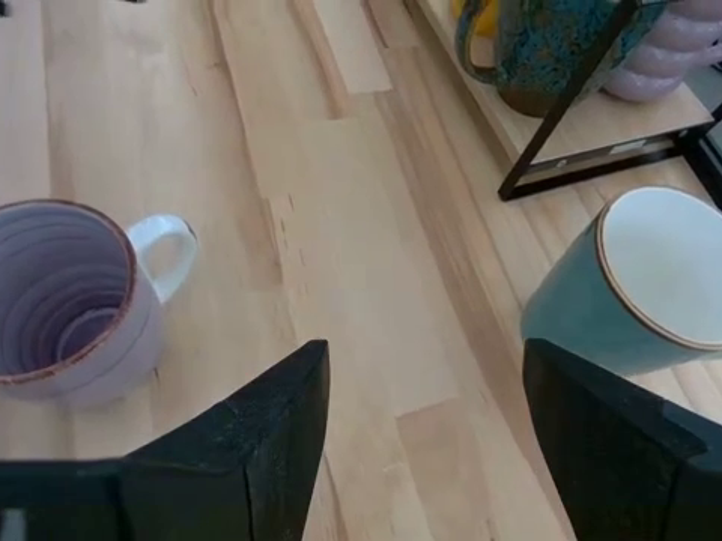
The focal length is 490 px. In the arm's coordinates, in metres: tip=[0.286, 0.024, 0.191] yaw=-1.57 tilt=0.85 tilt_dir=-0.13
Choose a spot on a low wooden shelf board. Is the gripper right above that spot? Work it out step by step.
Low wooden shelf board: pixel (608, 125)
Where the gripper would land: (354, 464)
Offset right in the image: about 0.194 m
Offset up in the image: about 0.254 m
Image right, in the arm's axes = (cos(yaw), sin(yaw)) = (cos(-1.57), sin(-1.57)) = (0.001, -1.000)
Image up, in the arm's axes = (-sin(yaw), cos(yaw)) = (1.000, 0.001)
Move = offset right * image right + offset up * image up = 0.194 * (0.001, -1.000) + 0.254 * (1.000, 0.001) = (0.254, -0.194) m
New position = tip + move = (0.286, 0.024) + (0.254, -0.194) = (0.540, -0.170) m
Distance to move = sqrt(0.254^2 + (-0.194)^2) = 0.320 m
Lined up (within 0.02 m)? 0.320 >= 0.02, so no
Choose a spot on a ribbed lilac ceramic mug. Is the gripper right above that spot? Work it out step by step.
Ribbed lilac ceramic mug: pixel (36, 322)
Where the gripper would land: (354, 464)
Offset right in the image: about -0.181 m
Offset up in the image: about 0.065 m
Image right, in the arm's axes = (cos(yaw), sin(yaw)) = (cos(-1.57), sin(-1.57)) = (0.001, -1.000)
Image up, in the arm's axes = (-sin(yaw), cos(yaw)) = (1.000, 0.001)
Move = offset right * image right + offset up * image up = -0.181 * (0.001, -1.000) + 0.065 * (1.000, 0.001) = (0.065, 0.181) m
New position = tip + move = (0.286, 0.024) + (0.065, 0.181) = (0.351, 0.205) m
Distance to move = sqrt(0.065^2 + 0.181^2) = 0.192 m
Lined up (within 0.02 m)? 0.192 >= 0.02, so no
